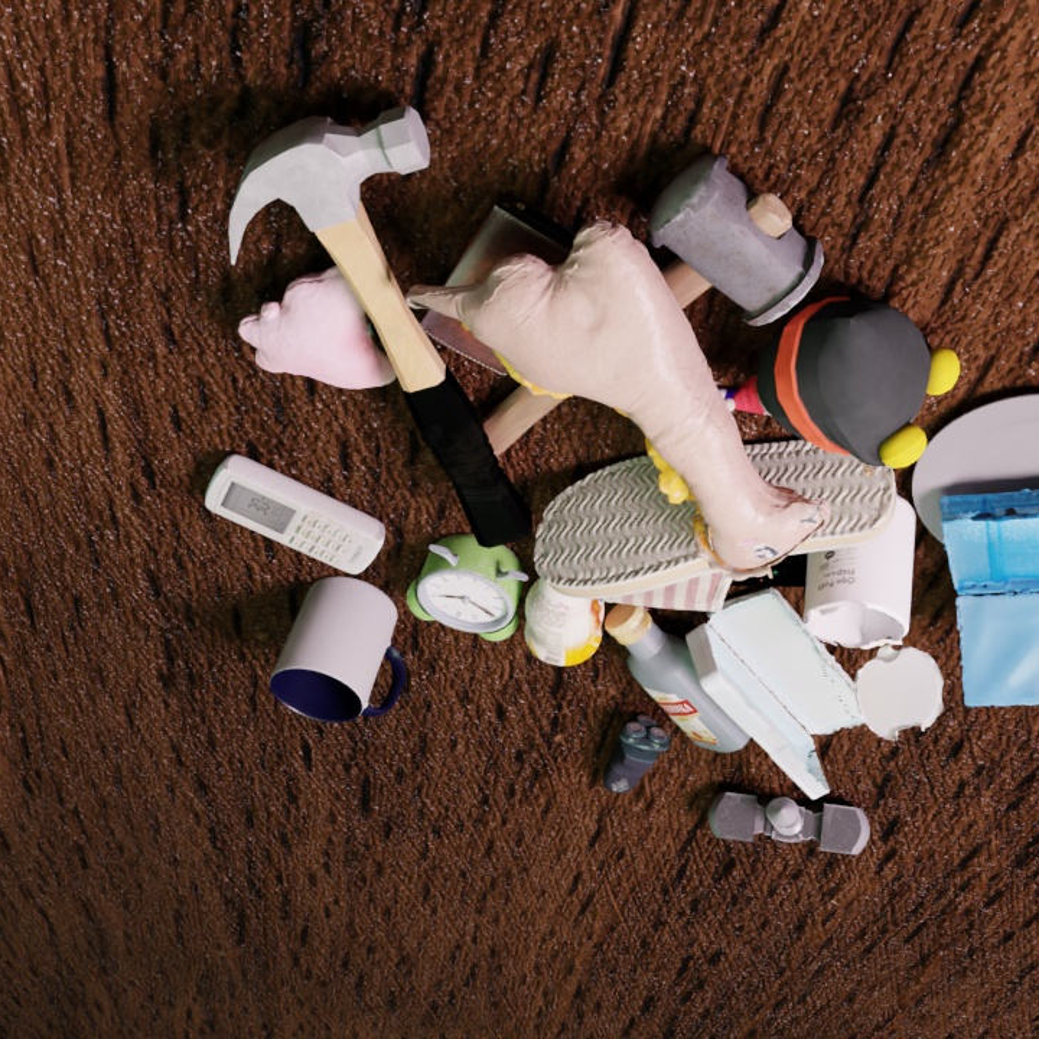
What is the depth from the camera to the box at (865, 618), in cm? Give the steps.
Opposite edges: (896, 499), (931, 724)
Actual span across the view: about 16.2 cm
Apparent span = sqrt((931 - 896)^2 + (724 - 499)^2) = 228 px
Focal length: about 1320 px
Depth = focal length * actual span / apparent span = 1320 * 16.2 / 228 = 93.8 cm
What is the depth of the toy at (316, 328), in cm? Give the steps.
Opposite edges: (299, 277), (364, 389)
Actual span across the view: about 8.6 cm
Apparent span = sqrt((364 - 299)^2 + (389 - 277)^2) = 129 px
Depth = focal length * actual span / apparent span = 1320 * 8.6 / 129 = 88.0 cm
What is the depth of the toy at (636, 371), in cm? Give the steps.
Opposite edges: (504, 259), (820, 527)
Actual span across the view: about 25.5 cm
Apparent span = sqrt((820 - 504)^2 + (527 - 259)^2) = 414 px
Depth = focal length * actual span / apparent span = 1320 * 25.5 / 414 = 81.3 cm
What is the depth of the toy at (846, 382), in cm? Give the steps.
Opposite edges: (760, 359), (927, 440)
Actual span across the view: about 11.5 cm
Apparent span = sqrt((927 - 760)^2 + (440 - 359)^2) = 186 px
Depth = focal length * actual span / apparent span = 1320 * 11.5 / 186 = 81.6 cm
